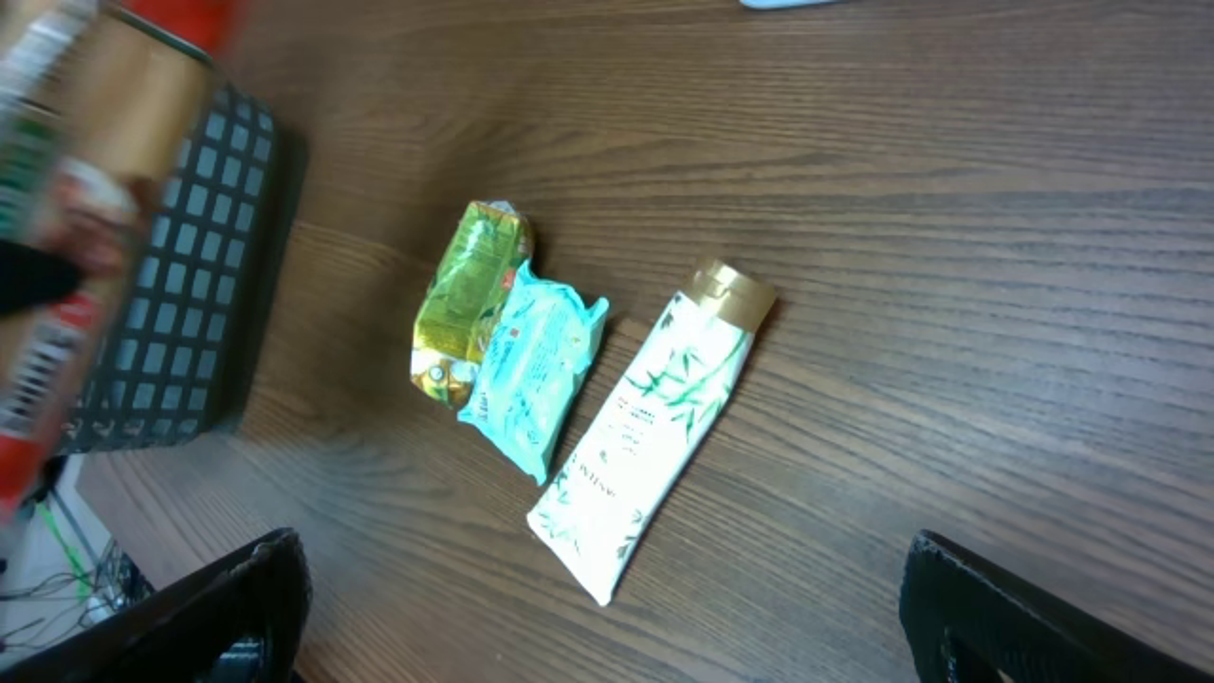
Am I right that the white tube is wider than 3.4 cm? Yes
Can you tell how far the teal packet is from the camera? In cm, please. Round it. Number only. 41
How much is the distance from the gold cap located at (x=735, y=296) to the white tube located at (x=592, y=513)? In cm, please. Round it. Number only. 15
